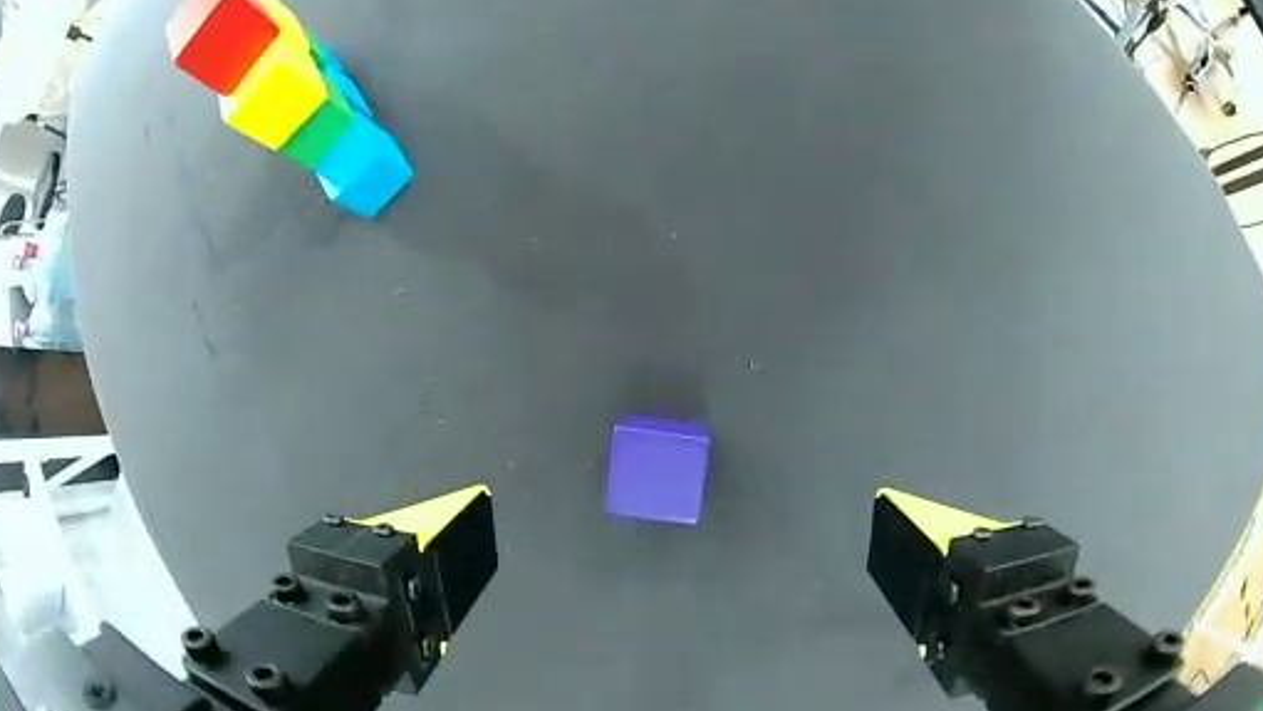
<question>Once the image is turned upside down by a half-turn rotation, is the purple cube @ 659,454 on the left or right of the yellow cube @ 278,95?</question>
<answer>left</answer>
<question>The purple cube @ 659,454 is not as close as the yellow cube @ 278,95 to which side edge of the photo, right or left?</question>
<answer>left</answer>
